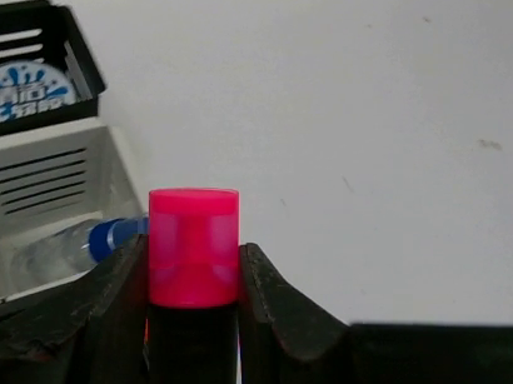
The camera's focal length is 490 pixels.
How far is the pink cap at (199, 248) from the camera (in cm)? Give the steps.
Physical size ≈ 2.5 cm
Edges: (149, 248), (238, 248)
Size in the image = 238 - 149 = 89 px
Depth = focal length · physical size / size in the image = 490 · 2.5 / 89 = 13.8 cm
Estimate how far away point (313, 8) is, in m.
0.513
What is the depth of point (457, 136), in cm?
47.3
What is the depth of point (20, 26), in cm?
29.3
